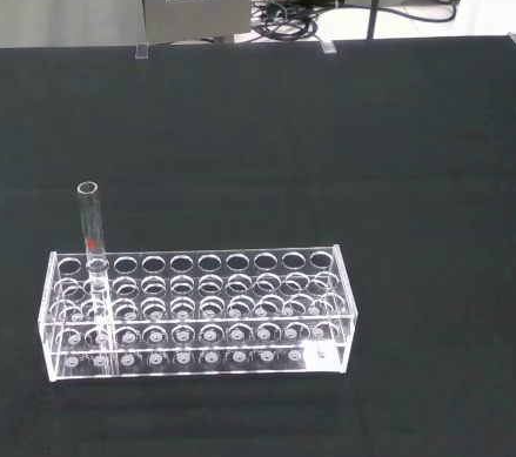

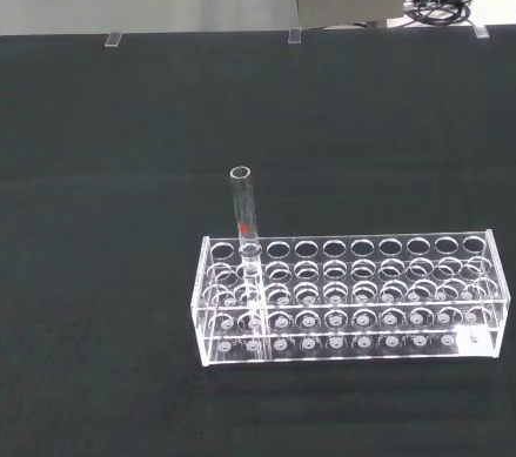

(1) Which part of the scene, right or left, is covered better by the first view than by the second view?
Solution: Right
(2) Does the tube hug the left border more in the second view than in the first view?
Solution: No
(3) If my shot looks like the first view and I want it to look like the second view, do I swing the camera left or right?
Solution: Left
